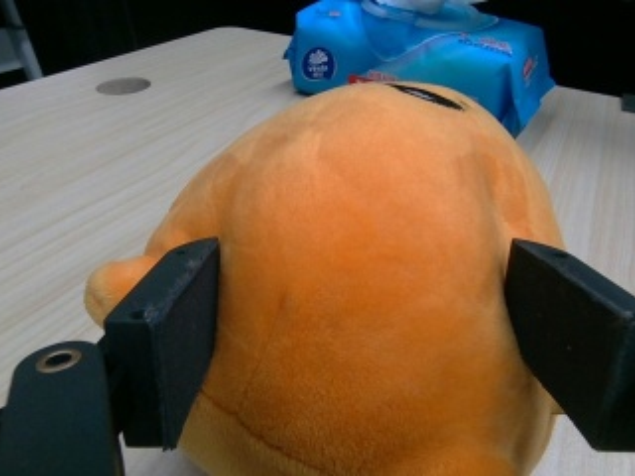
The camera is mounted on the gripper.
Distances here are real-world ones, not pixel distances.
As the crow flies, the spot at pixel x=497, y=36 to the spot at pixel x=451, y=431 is 33 cm.
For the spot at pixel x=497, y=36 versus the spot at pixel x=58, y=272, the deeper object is the spot at pixel x=497, y=36.
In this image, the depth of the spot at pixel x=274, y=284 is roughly 8 cm.
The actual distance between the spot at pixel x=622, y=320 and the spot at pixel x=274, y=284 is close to 5 cm.
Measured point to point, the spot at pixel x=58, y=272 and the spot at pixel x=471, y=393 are 21 cm apart.
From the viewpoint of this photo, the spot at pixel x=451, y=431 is 7 cm away.
